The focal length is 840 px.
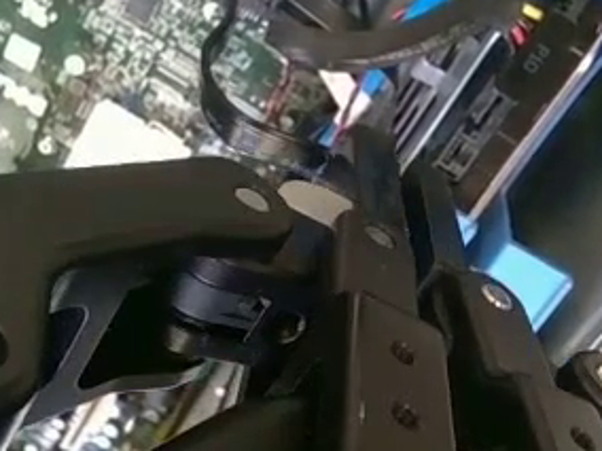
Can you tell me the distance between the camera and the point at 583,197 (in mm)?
277

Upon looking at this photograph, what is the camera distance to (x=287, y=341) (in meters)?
0.12

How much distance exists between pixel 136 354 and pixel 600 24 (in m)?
0.15

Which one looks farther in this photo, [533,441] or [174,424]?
[174,424]

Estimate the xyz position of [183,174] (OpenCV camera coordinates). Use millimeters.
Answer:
(-15, -7, 111)

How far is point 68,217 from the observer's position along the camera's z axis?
0.09 m

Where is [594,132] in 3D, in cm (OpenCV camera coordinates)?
(10.6, -3.4, 29.6)

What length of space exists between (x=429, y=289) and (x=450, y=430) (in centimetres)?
4.6

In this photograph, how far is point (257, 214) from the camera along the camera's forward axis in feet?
0.37

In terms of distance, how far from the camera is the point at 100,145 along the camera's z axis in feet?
1.22

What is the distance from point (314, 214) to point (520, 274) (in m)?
0.11

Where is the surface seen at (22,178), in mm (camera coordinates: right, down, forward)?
(-31, -5, 95)

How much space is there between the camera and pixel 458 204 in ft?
0.73

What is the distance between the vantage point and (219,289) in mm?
109

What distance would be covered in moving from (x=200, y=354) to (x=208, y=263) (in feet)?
0.04

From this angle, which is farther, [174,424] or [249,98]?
[174,424]

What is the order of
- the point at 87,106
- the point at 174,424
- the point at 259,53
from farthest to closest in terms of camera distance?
the point at 174,424 → the point at 87,106 → the point at 259,53

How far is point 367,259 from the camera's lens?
118mm

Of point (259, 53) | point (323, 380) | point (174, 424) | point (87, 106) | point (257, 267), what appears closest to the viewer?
point (323, 380)

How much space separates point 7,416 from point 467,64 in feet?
0.57

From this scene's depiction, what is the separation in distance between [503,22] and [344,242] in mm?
97

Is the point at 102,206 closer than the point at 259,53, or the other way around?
the point at 102,206

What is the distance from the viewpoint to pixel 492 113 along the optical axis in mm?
211
